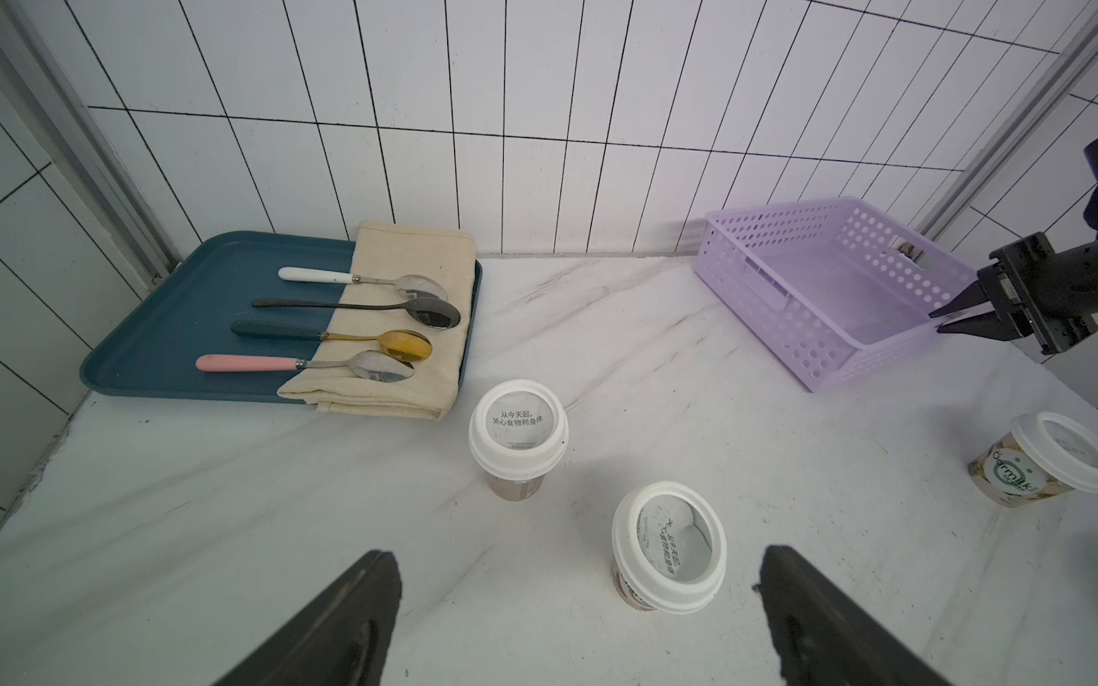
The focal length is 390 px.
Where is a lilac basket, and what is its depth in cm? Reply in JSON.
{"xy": [806, 267], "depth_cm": 62.1}
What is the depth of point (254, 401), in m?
0.324
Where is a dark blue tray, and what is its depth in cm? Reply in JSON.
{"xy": [177, 327], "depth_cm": 36.5}
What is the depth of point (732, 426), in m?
0.396
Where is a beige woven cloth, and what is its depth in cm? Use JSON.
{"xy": [394, 251], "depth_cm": 45.1}
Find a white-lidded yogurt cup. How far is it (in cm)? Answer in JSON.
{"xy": [665, 534], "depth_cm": 24.2}
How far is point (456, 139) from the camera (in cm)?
44.6
